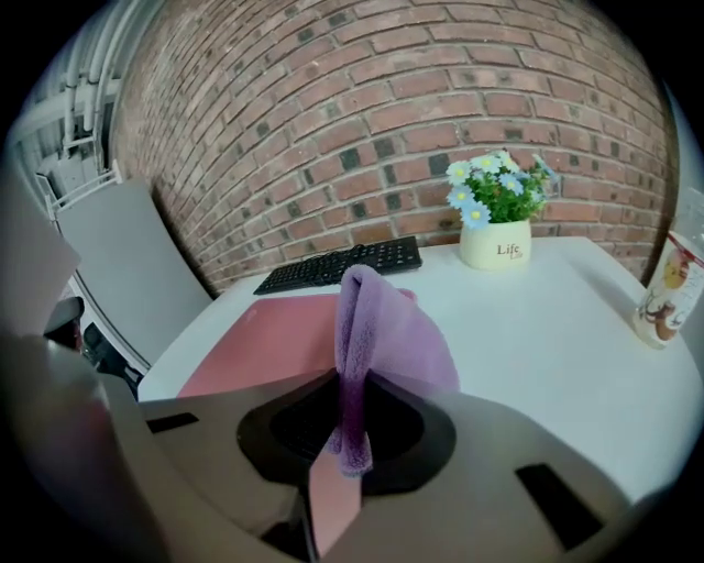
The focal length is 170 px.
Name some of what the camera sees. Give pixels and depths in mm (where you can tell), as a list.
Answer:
- brick wall [385,111]
- purple cloth [378,329]: 101 mm
- little flower pot [496,238]: 191 mm
- cup [670,291]

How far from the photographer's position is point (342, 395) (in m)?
0.095

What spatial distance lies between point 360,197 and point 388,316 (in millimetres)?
339

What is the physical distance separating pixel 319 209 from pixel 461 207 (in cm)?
33.0

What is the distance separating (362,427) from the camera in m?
0.091

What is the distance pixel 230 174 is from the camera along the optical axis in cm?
38.2

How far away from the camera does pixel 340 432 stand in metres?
0.091

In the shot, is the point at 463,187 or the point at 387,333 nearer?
the point at 387,333

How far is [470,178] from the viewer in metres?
0.160

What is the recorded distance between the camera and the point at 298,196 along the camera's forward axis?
1.275 ft

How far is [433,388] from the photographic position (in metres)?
0.073

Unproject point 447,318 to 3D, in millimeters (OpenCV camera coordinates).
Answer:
(116, 36, 188)

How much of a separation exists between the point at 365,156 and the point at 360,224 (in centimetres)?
15.7

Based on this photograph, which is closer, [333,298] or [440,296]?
[440,296]

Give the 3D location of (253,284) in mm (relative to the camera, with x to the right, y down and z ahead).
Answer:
(-357, -17, 543)

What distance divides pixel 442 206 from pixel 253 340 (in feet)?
1.544

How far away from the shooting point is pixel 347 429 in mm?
90

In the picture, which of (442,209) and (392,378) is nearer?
(392,378)
